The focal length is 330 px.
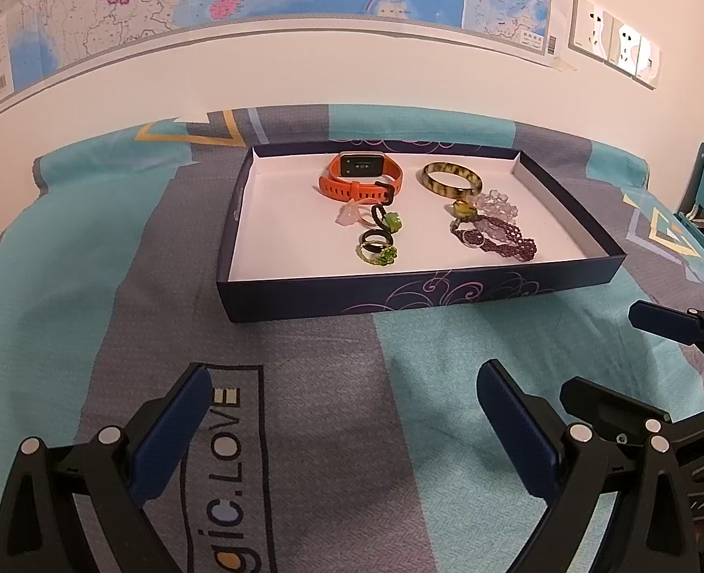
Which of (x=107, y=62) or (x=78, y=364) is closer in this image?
(x=78, y=364)

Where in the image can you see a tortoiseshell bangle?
[450,178]

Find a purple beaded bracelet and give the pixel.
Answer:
(501,239)

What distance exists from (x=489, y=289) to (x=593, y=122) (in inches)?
17.91

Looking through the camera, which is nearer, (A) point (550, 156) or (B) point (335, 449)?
(B) point (335, 449)

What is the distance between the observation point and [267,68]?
309 millimetres

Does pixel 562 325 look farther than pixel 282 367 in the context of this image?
Yes

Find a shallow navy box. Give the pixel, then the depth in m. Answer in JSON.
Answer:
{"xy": [421, 293], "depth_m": 0.183}

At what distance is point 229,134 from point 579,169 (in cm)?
52.4

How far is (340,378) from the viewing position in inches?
6.32

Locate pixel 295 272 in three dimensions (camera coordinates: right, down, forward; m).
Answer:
(-0.036, -0.009, 0.208)

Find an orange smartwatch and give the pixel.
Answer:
[362,175]

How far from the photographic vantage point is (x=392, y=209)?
265 millimetres

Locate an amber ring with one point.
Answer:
[463, 207]

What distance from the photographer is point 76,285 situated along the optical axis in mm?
183

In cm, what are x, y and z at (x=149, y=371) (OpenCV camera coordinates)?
(-10.9, 4.7, 14.9)

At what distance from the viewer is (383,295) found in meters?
0.180

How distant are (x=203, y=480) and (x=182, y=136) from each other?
36.3cm

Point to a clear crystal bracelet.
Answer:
(498, 205)

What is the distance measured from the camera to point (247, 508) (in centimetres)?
11.0

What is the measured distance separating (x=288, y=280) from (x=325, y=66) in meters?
0.294

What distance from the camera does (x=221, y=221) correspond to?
0.244 m

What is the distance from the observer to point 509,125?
14.69 inches
